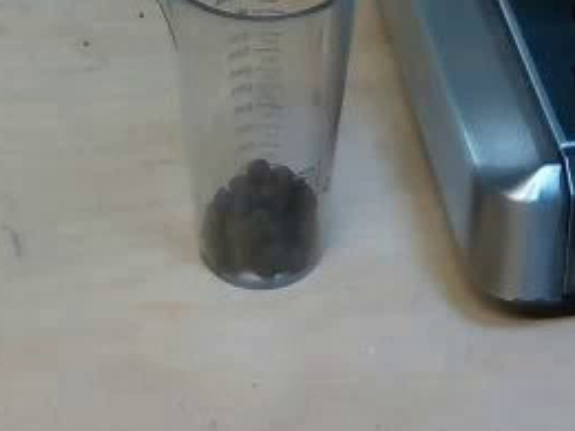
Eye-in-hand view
In this picture, how far from the camera is the espresso machine near (496, 142)?
Answer: Approx. 39.2 cm.
Work out how far the spot at (476, 401) is from the camera's viewpoint.
Answer: Approx. 39.7 cm.
How far do you reckon the spot at (206, 82) is from the espresso machine near (496, 142)?
Answer: Approx. 9.1 cm.
When you look at this picture and think about how far things are from the camera, which would you say is nearer, the spot at (206, 82) or the spot at (58, 310)?
Answer: The spot at (206, 82).
From the camera, how far is the spot at (565, 224)?
Answer: Approx. 38.3 cm.
Is the separation between the spot at (16, 423) and the camera under 20 cm? Answer yes or no.
Answer: No.
In this photo, does the spot at (456, 352) lie less than 100 cm from the point the shot was taken from? Answer yes or no.
Answer: Yes.
Work out how far the spot at (34, 319) is from the camera's viewpoint.
Answer: Approx. 41.5 cm.
